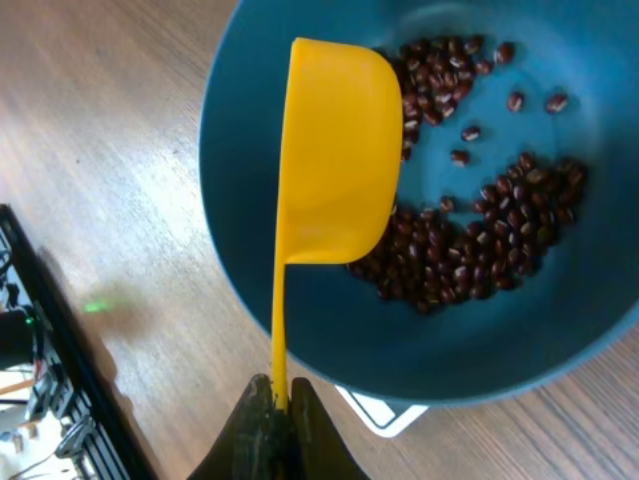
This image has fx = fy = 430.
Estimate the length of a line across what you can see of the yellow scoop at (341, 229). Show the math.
Actual size ≈ 2.9 cm
Opposite edges: (277, 223), (383, 233)
Size in the image = √((383 − 277)² + (233 − 223)²) = 106 px
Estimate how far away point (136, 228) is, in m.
0.408
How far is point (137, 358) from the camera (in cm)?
42.3
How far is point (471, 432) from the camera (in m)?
0.229
